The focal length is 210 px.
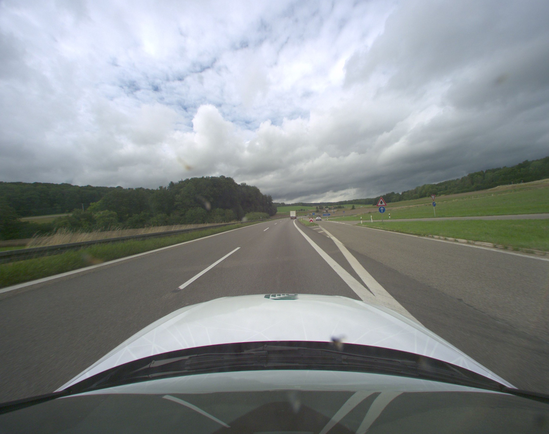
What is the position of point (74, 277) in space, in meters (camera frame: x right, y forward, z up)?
(-5.44, 5.47, -1.63)

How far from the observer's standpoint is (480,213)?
1036 inches

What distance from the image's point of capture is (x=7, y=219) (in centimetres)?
7790

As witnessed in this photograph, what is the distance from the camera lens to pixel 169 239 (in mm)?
11830

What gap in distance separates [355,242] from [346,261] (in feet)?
14.9

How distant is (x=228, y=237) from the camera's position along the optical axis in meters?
15.4

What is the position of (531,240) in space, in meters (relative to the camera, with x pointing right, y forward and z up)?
(9.96, 8.07, -0.97)

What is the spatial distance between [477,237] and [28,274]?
1644cm

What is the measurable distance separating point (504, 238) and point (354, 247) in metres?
6.20

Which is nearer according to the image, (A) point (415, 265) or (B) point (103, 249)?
(A) point (415, 265)

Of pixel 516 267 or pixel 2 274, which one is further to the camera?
pixel 516 267

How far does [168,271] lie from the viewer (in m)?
5.96

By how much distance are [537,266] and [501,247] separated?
325cm

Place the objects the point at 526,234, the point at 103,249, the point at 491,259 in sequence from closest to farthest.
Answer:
the point at 491,259 → the point at 103,249 → the point at 526,234

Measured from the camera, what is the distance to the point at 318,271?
559cm

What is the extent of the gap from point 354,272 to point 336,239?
25.3 feet

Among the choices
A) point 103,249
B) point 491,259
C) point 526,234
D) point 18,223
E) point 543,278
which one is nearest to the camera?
point 543,278

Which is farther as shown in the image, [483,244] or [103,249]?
[483,244]

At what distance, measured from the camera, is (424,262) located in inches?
250

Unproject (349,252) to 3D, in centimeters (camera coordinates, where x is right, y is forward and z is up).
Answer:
(295, 857, -149)

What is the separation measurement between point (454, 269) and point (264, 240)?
31.3 feet

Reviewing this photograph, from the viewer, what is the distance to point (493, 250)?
25.5 feet

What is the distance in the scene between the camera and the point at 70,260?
6265 mm
